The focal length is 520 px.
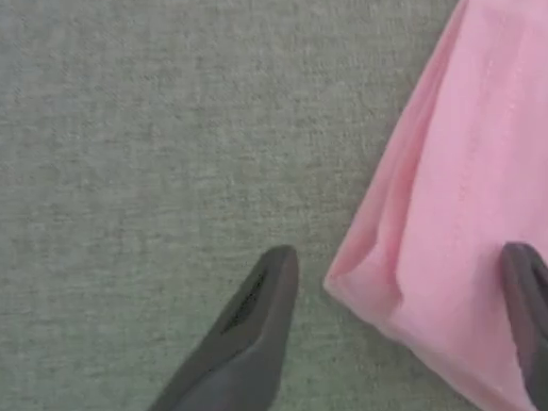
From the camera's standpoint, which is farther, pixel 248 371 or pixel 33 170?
pixel 33 170

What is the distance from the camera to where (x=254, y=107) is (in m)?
0.125

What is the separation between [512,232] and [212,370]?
0.070m

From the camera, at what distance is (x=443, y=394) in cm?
10.5

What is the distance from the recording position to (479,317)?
104mm

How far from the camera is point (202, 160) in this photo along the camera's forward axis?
124 millimetres

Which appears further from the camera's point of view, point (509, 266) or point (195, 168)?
point (195, 168)

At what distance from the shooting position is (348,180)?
11.8 centimetres

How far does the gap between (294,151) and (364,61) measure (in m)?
0.028

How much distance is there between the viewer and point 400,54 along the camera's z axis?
12.2 cm

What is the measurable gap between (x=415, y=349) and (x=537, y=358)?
3.3 cm

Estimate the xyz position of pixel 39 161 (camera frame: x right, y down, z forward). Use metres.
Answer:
(-0.052, -0.010, 0.130)

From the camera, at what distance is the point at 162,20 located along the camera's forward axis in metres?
0.134

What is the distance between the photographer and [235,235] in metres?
0.119

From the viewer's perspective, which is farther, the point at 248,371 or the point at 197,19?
the point at 197,19

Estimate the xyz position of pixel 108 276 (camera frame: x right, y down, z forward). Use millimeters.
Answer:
(-35, 15, 122)

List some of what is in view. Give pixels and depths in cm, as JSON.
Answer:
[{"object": "leg hem", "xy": [360, 283], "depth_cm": 11.1}]

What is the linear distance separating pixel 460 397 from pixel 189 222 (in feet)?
0.231
